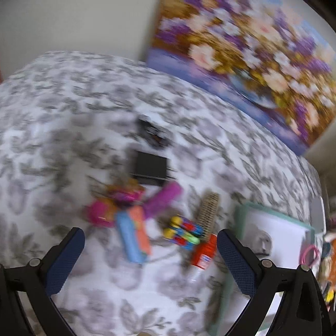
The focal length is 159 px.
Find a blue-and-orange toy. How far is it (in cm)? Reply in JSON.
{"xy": [135, 238], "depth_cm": 16.4}
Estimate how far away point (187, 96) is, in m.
0.343
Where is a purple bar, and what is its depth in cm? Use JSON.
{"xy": [162, 200], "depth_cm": 22.3}
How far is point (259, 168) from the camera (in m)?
0.291
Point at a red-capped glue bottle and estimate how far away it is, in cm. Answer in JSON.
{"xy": [203, 255], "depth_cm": 19.0}
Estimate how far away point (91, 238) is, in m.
0.195
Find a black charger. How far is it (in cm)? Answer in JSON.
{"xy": [151, 167], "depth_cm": 22.0}
